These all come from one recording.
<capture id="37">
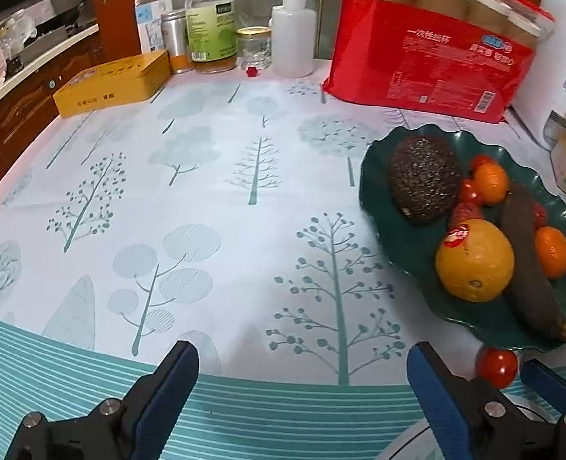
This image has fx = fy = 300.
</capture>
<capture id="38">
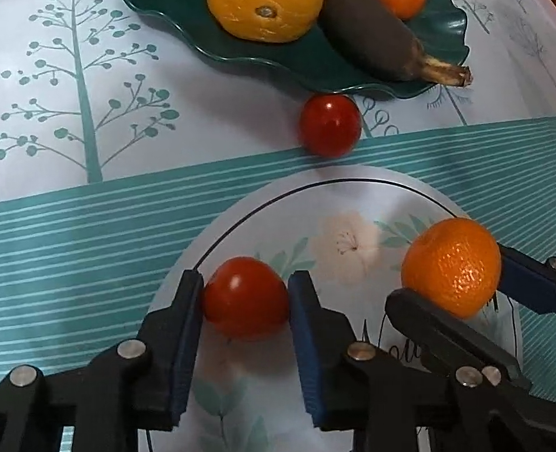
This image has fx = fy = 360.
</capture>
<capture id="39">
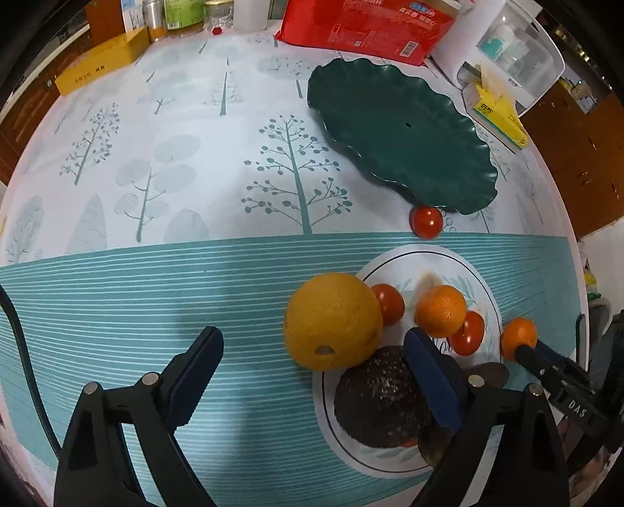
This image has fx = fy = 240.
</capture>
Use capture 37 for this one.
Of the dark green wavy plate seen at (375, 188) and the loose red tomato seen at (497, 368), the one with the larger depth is the dark green wavy plate.
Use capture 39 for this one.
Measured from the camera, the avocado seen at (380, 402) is 0.097m away.
